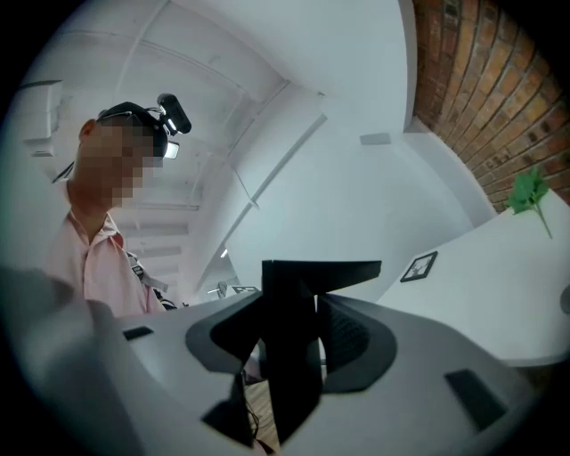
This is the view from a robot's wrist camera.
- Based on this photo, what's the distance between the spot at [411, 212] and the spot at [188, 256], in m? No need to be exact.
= 4.8
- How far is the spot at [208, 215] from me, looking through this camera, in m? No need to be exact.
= 2.4
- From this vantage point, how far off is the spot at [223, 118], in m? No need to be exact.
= 1.6
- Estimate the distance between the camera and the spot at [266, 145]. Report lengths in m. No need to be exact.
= 1.5
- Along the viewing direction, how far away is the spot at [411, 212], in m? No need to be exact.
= 0.7
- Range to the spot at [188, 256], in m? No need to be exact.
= 3.4
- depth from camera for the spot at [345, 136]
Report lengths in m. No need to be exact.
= 1.0
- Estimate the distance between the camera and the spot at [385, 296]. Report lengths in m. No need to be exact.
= 0.5
